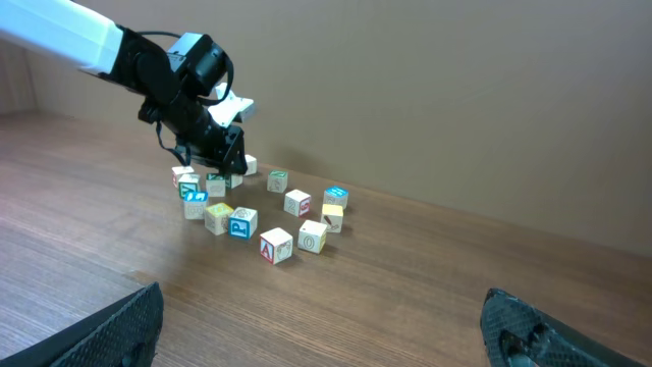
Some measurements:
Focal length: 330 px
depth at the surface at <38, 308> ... 307 mm.
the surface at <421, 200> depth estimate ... 617 mm.
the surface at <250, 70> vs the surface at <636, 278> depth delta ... 183 mm.
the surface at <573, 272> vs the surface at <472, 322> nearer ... The surface at <472, 322>.
